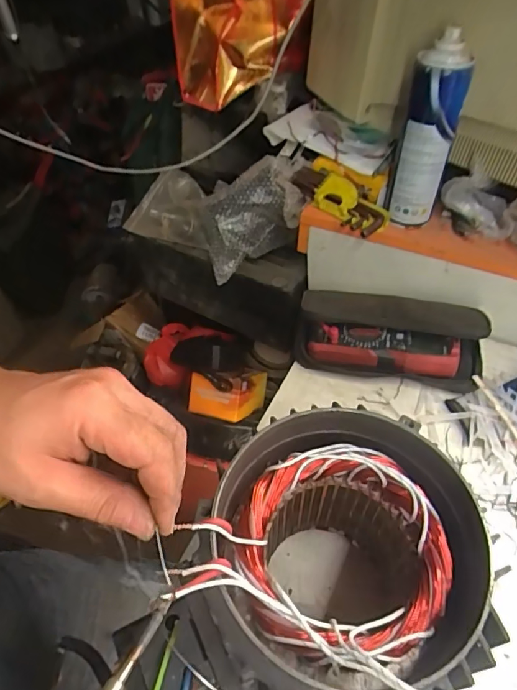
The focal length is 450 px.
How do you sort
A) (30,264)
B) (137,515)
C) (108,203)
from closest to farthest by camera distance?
(137,515) < (30,264) < (108,203)

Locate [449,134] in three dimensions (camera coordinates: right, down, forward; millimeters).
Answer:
(225, -248, 536)

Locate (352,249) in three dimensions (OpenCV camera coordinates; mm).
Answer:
(134, -137, 652)

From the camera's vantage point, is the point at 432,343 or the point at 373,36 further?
the point at 373,36

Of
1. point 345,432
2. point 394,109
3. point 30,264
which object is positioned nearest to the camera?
point 345,432

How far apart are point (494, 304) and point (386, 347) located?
176mm

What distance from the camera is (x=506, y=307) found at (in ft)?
2.00

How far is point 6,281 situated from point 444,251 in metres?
1.43

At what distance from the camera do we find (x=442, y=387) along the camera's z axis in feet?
1.85

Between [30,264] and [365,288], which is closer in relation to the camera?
[365,288]

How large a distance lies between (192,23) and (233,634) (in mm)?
818

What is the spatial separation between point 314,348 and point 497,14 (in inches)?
16.00

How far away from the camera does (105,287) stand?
157.0cm

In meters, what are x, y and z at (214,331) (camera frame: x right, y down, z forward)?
(-0.095, -0.029, 0.973)

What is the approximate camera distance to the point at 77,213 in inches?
85.00

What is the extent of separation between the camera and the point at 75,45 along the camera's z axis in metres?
2.07

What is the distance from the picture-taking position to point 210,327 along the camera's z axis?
986 mm

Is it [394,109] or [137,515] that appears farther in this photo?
[394,109]

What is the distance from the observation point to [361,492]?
0.34 meters

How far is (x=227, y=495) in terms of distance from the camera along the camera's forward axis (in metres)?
0.31

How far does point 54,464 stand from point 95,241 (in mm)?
1915

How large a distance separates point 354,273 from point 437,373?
0.20 meters

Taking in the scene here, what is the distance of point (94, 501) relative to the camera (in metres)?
0.22
